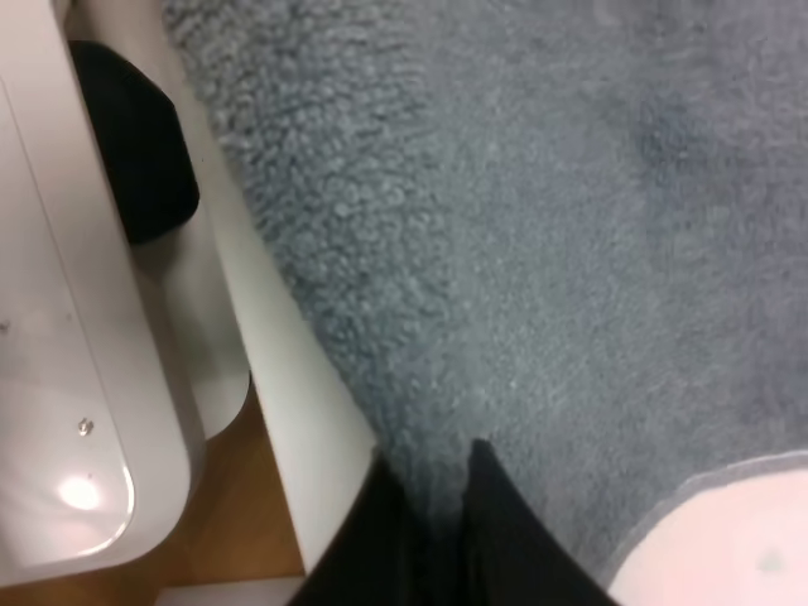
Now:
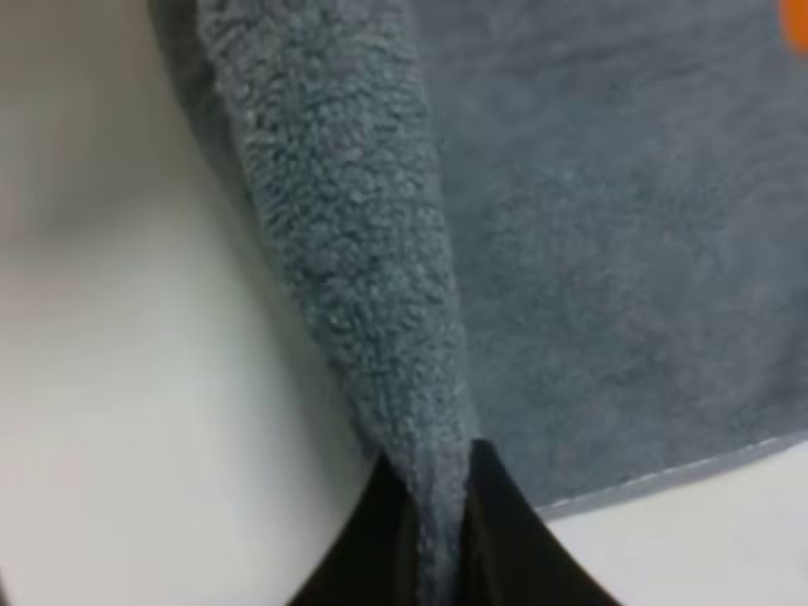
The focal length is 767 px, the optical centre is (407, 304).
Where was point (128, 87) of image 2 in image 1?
out of view
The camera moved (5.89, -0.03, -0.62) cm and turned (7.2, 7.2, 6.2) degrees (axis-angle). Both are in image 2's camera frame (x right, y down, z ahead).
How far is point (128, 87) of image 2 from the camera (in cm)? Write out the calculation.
Same point in image 1: out of view, so can't triangulate
Estimated depth ≈ 22.6 cm
